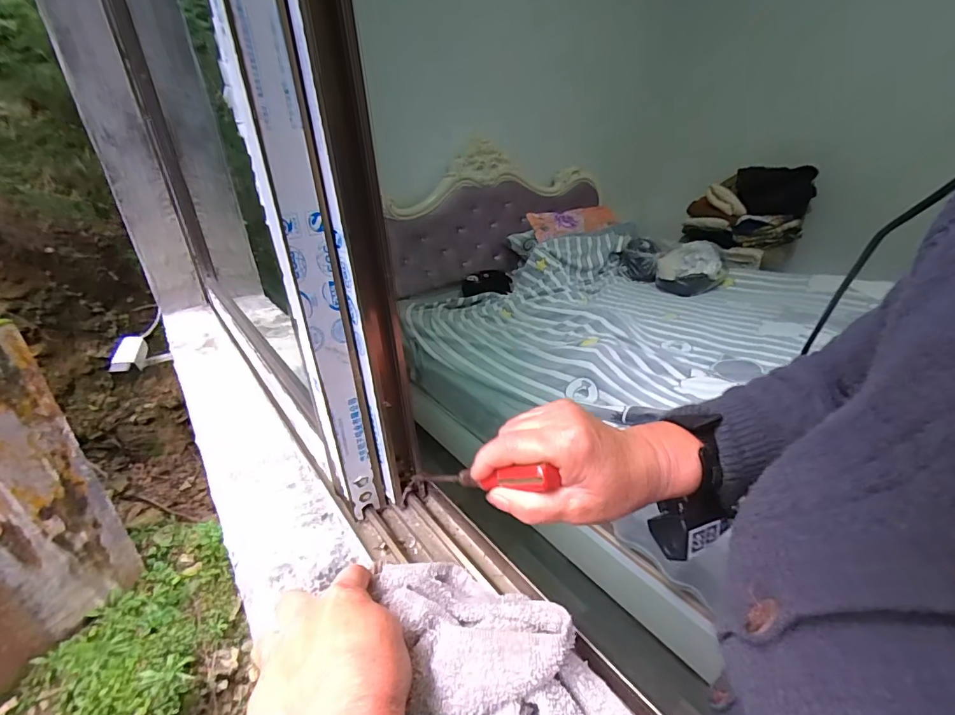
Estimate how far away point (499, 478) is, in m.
0.306
